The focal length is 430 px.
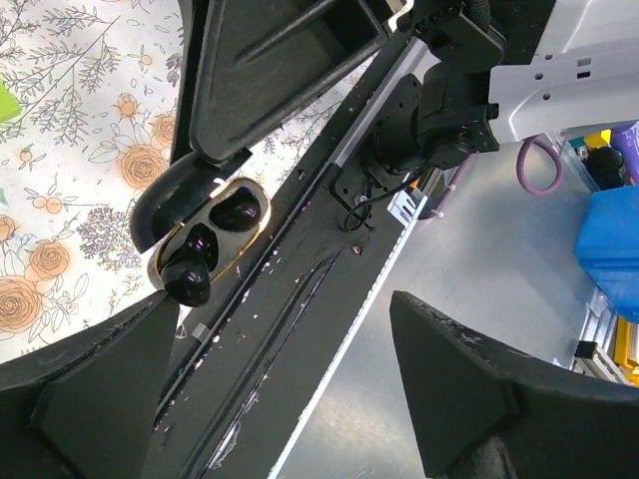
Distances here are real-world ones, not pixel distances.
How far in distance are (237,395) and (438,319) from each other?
31.8 cm

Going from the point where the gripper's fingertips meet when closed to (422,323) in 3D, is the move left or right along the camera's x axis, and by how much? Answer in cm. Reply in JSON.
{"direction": "right", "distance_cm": 4.0}

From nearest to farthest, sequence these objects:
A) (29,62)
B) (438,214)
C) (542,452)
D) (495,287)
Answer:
(542,452) < (29,62) < (438,214) < (495,287)

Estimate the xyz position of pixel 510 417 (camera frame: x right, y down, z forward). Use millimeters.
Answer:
(31, 29, 71)

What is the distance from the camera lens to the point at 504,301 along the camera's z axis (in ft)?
1.998

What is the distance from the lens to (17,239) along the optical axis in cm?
30.4

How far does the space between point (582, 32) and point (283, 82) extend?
0.204 meters

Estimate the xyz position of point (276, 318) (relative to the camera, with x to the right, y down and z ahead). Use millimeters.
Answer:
(-43, 77, 416)

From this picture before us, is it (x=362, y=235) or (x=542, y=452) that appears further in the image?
(x=362, y=235)

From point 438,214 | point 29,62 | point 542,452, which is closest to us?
point 542,452

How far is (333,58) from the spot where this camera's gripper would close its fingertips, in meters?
0.089

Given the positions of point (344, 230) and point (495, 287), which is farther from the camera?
point (495, 287)

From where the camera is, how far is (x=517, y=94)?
14.03 inches

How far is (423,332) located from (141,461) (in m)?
0.082

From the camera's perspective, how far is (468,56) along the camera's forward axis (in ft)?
0.859

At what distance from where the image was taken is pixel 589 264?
27.84 inches

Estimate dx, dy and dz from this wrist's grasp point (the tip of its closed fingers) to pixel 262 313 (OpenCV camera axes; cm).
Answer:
(-4.2, 5.1, 26.0)

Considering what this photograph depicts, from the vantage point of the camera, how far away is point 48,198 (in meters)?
0.318

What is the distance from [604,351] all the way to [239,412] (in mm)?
598

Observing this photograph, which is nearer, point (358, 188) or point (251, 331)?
point (251, 331)

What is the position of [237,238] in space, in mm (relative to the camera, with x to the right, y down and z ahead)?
(-30, -1, 153)

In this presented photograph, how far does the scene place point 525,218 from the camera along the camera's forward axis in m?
0.654

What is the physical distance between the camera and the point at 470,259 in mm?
579

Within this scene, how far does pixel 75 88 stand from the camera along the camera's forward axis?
33.5 cm

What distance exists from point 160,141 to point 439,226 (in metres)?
0.350

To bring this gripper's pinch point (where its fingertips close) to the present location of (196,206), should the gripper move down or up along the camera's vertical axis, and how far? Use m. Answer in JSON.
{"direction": "up", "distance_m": 0.031}

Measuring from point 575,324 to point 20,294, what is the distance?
747mm
